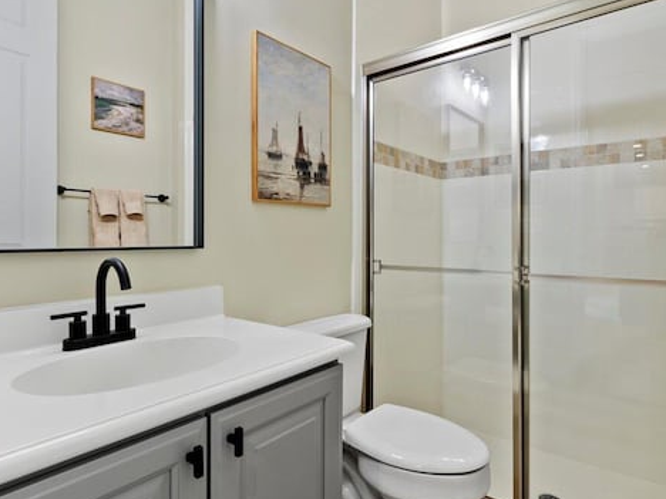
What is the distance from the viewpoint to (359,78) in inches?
80.9

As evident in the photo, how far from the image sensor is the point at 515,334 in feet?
5.71

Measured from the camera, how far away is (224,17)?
1473mm

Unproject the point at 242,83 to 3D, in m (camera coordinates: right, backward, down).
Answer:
(-0.31, -1.53, -0.58)

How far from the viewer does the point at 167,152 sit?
133 cm

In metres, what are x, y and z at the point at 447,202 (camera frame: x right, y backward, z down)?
(0.58, -2.19, -0.24)

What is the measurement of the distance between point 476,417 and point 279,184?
1.46 m

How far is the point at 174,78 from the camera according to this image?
1338 millimetres

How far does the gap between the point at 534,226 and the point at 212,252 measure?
1257 mm

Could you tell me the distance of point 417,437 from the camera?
1.42 metres

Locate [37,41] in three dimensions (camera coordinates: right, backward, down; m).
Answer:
(-0.71, -1.08, -0.50)

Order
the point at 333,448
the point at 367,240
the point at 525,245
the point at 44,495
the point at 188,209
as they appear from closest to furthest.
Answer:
1. the point at 44,495
2. the point at 333,448
3. the point at 188,209
4. the point at 525,245
5. the point at 367,240

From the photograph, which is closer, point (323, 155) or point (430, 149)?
point (323, 155)

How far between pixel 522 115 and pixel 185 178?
4.29 ft

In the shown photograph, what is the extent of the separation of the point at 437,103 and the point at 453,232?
64cm

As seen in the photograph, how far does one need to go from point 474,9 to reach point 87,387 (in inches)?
101

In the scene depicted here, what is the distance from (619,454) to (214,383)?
184 centimetres

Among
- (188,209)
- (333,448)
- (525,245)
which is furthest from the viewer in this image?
(525,245)

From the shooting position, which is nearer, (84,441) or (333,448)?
(84,441)

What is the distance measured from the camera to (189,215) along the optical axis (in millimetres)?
1390

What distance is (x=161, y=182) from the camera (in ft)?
4.33

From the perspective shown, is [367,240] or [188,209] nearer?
[188,209]

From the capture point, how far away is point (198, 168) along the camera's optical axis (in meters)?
1.40
